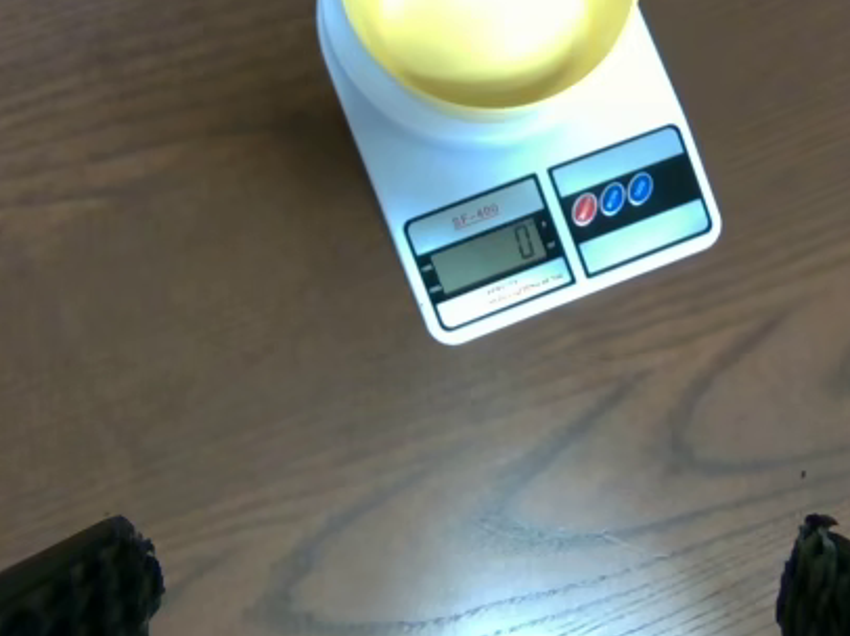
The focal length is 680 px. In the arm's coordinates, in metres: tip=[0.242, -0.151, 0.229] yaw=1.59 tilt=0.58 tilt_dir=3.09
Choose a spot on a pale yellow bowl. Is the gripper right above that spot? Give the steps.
Pale yellow bowl: at (486, 26)
Going straight down, the gripper lands at: (449, 456)
Error right in the picture ≈ 0.013 m
Error up in the picture ≈ 0.194 m
Picture right, in the arm's axes = (cos(yaw), sin(yaw)) = (cos(1.59), sin(1.59)) = (-0.019, 1.000)
Picture up, in the arm's axes = (-sin(yaw), cos(yaw)) = (-1.000, -0.019)
Move = error right × picture right + error up × picture up = 0.013 × (-0.019, 1.000) + 0.194 × (-1.000, -0.019) = (-0.194, 0.009) m
Target = tip + move = (0.242, -0.151) + (-0.194, 0.009) = (0.048, -0.142) m
Distance to move = √((-0.194)² + 0.009²) = 0.194 m
Lined up (within 0.02 m)? 0.194 ≥ 0.02, so no
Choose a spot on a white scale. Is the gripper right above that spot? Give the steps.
White scale: at (543, 203)
Going straight down, the gripper lands at: (449, 456)
Error right in the picture ≈ 0.042 m
Error up in the picture ≈ 0.119 m
Picture right, in the arm's axes = (cos(yaw), sin(yaw)) = (cos(1.59), sin(1.59)) = (-0.019, 1.000)
Picture up, in the arm's axes = (-sin(yaw), cos(yaw)) = (-1.000, -0.019)
Move = error right × picture right + error up × picture up = 0.042 × (-0.019, 1.000) + 0.119 × (-1.000, -0.019) = (-0.120, 0.040) m
Target = tip + move = (0.242, -0.151) + (-0.120, 0.040) = (0.122, -0.111) m
Distance to move = √((-0.120)² + 0.040²) = 0.126 m
Lined up (within 0.02 m)? 0.126 ≥ 0.02, so no
